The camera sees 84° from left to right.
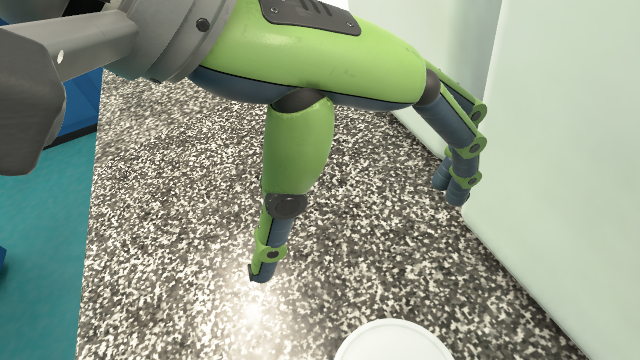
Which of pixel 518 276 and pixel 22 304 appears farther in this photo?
pixel 22 304

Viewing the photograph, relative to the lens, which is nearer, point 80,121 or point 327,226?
point 327,226

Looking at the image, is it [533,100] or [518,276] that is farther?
[518,276]

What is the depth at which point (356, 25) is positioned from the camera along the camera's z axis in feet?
0.46

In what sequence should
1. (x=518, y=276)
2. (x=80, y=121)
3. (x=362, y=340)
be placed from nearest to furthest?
(x=362, y=340)
(x=518, y=276)
(x=80, y=121)

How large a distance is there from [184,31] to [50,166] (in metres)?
2.83

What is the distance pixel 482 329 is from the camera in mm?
389

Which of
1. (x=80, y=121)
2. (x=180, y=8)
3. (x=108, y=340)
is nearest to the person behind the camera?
(x=180, y=8)

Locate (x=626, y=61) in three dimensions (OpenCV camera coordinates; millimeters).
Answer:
(178, -69, 207)

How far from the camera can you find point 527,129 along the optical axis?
0.979 feet

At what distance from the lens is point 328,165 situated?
23.82 inches

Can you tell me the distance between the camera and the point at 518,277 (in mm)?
396

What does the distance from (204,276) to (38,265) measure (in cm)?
180.6

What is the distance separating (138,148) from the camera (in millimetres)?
732

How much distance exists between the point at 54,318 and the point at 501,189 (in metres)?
1.89

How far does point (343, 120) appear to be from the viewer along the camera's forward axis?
0.68 m

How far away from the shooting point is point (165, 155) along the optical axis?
0.70 metres

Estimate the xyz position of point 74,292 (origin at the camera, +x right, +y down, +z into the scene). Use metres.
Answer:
(-1.122, 0.514, 1.625)

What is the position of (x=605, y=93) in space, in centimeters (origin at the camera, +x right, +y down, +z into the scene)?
(18.1, -5.5, 22.6)

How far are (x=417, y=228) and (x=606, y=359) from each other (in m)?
0.23

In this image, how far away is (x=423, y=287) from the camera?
43.2 centimetres

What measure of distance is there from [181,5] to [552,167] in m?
0.30

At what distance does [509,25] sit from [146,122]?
0.75m
